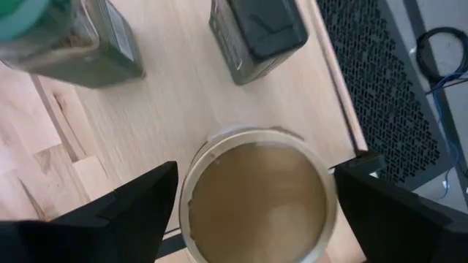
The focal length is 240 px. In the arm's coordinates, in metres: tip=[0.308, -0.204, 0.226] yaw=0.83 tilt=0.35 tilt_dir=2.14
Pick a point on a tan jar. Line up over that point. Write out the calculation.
Tan jar: at (257, 196)
Where the gripper would land: (258, 173)
Offset right in the picture ~ -0.004 m
Offset up in the picture ~ -0.004 m
Picture right, in the arm's axes = (cos(yaw), sin(yaw)) = (cos(0.83), sin(0.83)) = (0.675, 0.738)
Picture up, in the arm's axes = (-sin(yaw), cos(yaw)) = (-0.738, 0.675)
Move = offset right * picture right + offset up * picture up = -0.004 * (0.675, 0.738) + (-0.004) * (-0.738, 0.675) = (0.000, -0.006) m
Target = tip + move = (0.308, -0.204) + (0.000, -0.006) = (0.308, -0.210) m
Length of the move = sqrt(0.000**2 + (-0.006)**2) = 0.006 m
Lined up before moving (within 0.02 m)? 0.006 < 0.02, so yes
